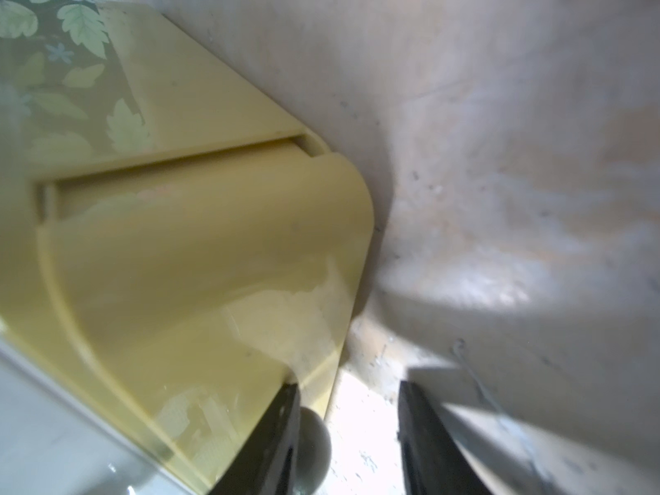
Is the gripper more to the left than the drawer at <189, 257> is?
No
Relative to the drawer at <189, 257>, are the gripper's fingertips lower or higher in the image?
Lower
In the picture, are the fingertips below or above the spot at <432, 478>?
Above
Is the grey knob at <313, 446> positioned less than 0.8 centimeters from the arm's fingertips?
No
